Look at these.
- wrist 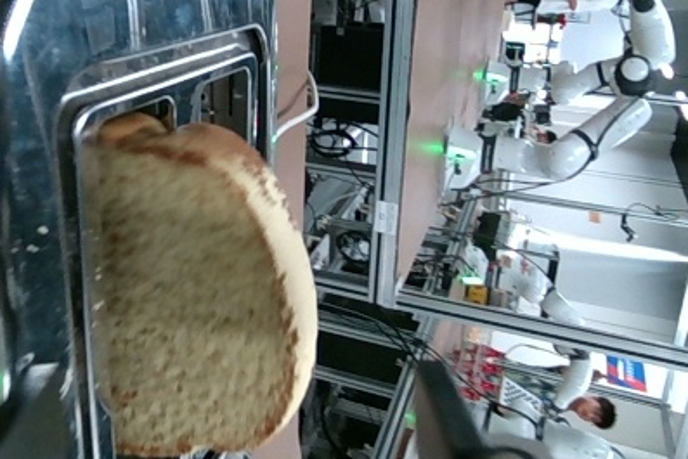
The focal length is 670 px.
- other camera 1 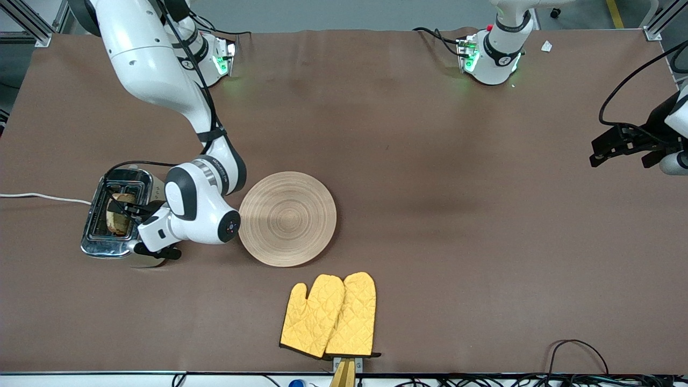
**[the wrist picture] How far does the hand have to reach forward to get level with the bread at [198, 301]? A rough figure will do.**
2 centimeters.

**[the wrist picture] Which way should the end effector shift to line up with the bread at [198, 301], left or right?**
Left.

